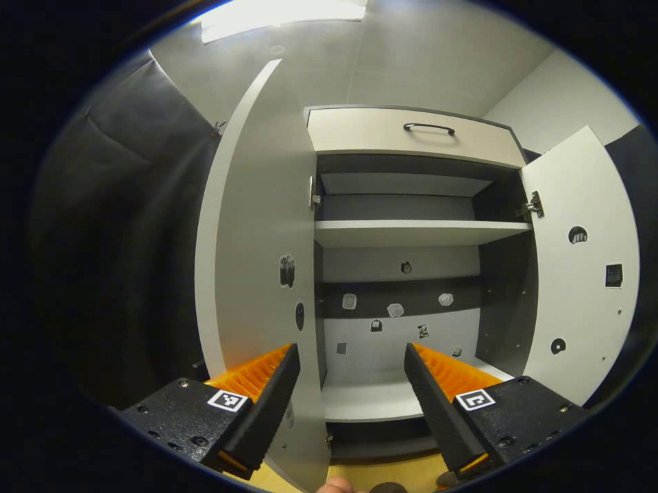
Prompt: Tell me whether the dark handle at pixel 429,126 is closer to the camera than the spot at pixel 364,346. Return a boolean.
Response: true

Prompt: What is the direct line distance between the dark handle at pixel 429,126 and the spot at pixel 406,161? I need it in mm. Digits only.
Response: 114

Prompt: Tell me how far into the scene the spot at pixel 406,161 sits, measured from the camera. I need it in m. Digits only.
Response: 0.43

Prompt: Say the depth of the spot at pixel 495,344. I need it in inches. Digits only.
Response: 17

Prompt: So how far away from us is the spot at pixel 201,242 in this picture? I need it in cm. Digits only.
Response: 11

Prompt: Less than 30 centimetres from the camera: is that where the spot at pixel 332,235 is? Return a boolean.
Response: false

